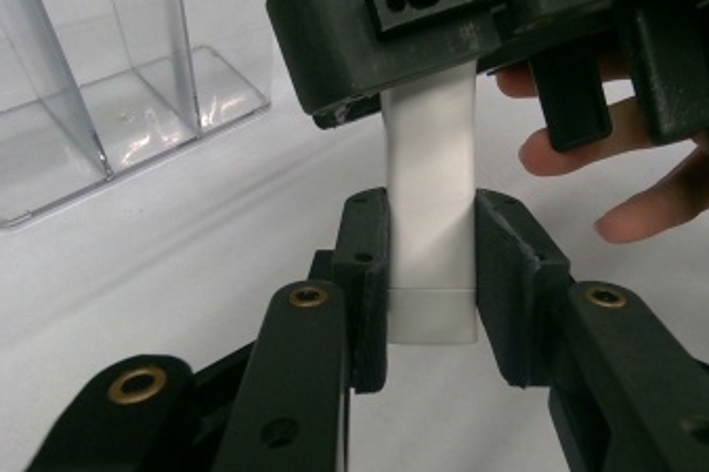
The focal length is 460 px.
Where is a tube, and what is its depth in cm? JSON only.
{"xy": [433, 229], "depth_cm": 10.3}
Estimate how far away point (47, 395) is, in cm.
13.9
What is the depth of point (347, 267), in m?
0.080
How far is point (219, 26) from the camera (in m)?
0.172
